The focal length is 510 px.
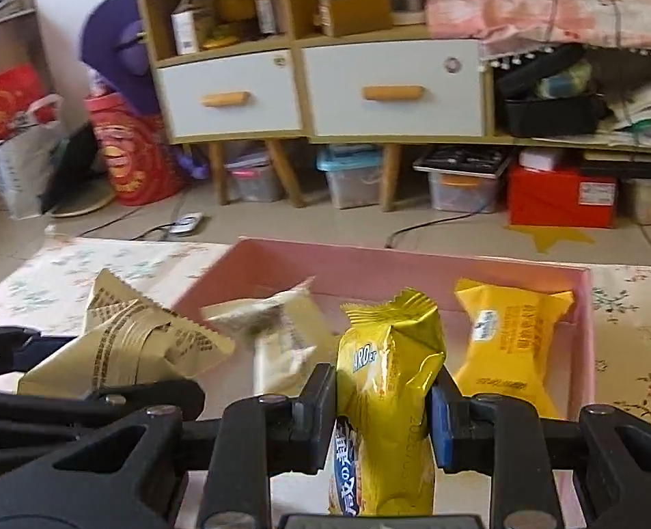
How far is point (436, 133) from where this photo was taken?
3.230 feet

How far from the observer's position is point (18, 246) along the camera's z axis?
1.404m

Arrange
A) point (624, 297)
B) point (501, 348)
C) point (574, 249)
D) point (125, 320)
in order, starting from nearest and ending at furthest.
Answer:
point (125, 320), point (501, 348), point (624, 297), point (574, 249)

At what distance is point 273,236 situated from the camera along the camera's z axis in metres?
1.151

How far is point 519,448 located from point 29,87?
5.895 feet

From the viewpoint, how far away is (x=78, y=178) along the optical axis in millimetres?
1577

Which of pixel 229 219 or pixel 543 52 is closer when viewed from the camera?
pixel 543 52

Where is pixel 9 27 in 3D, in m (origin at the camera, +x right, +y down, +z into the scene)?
(-1.212, -0.866, 1.484)

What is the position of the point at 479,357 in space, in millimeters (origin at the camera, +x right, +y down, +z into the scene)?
(75, 46, 241)

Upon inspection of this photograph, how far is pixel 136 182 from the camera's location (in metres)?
1.399

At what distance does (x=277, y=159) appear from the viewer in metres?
1.186

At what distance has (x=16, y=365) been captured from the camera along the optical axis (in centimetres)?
18.4

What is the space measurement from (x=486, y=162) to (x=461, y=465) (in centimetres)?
99.0

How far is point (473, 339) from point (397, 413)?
5.85 inches

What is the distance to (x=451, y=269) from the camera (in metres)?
0.325

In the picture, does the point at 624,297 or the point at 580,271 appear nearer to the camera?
the point at 580,271

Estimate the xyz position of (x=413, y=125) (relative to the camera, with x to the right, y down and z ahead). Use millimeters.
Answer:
(175, -281, 991)

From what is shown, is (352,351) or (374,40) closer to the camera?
(352,351)

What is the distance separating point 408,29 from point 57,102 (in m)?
1.189

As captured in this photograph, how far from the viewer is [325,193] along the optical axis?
1.258 meters

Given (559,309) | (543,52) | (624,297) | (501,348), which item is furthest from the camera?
(543,52)

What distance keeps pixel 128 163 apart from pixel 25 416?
4.516 ft

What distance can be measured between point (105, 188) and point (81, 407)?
161.9 centimetres
